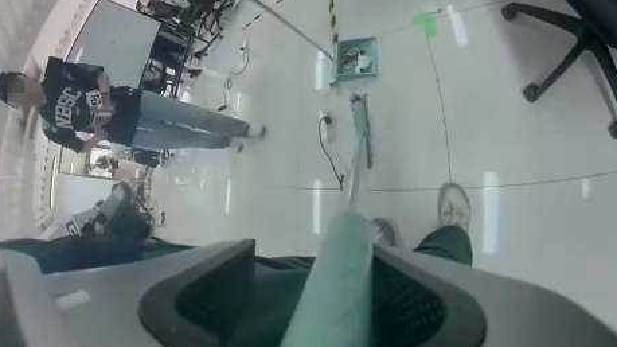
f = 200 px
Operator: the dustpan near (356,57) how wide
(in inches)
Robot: About 9.1 inches.
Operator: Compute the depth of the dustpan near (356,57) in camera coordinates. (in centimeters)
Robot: About 105.6 centimeters.
